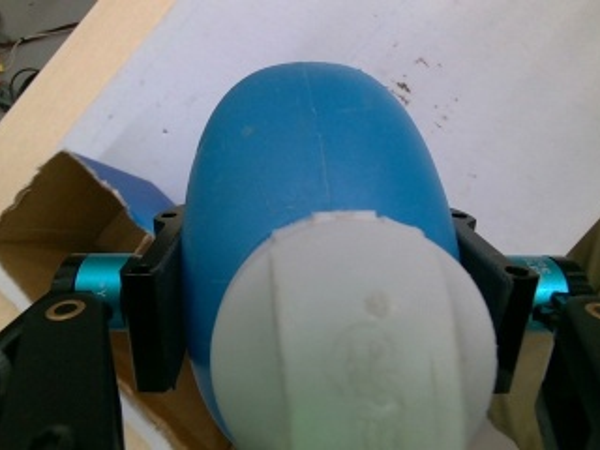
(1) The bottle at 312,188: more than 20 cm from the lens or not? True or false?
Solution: False
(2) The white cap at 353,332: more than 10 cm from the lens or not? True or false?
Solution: False
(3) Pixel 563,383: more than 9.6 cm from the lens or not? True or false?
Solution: False
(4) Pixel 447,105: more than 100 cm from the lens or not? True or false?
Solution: False
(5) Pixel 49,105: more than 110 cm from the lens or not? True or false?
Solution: False
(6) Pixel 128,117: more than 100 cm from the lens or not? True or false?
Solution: False
